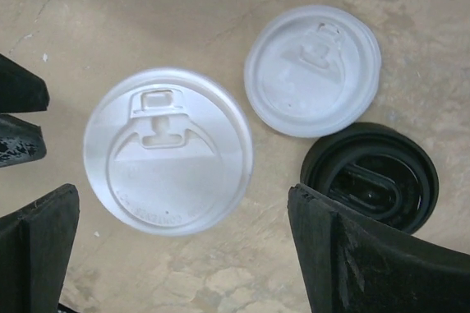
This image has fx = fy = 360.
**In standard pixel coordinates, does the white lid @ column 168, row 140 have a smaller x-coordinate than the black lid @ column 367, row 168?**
yes

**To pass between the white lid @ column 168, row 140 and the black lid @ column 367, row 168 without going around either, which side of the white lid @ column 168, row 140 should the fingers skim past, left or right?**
right

